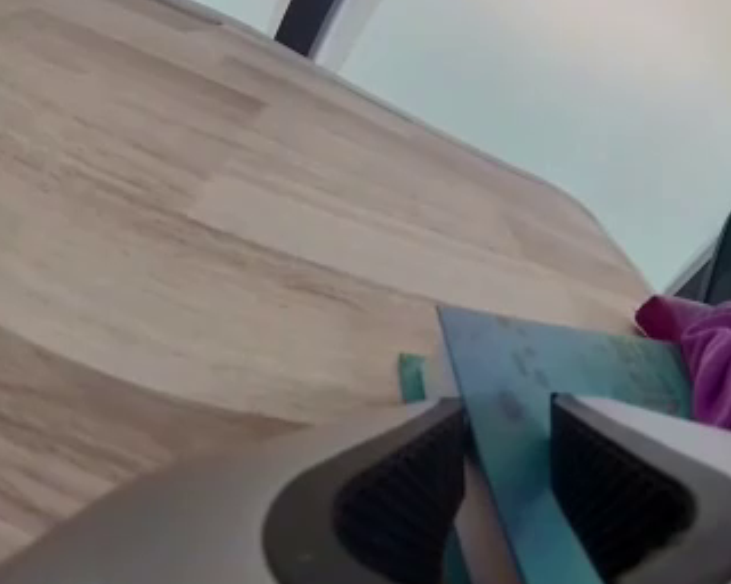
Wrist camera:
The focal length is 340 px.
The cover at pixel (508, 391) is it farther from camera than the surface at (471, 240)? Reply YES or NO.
NO.
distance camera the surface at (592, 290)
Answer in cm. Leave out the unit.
27.4
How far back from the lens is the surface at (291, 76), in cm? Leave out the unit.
31.9
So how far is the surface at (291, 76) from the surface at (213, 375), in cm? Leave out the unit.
31.2
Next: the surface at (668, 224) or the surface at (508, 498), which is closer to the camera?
surface at (508, 498)
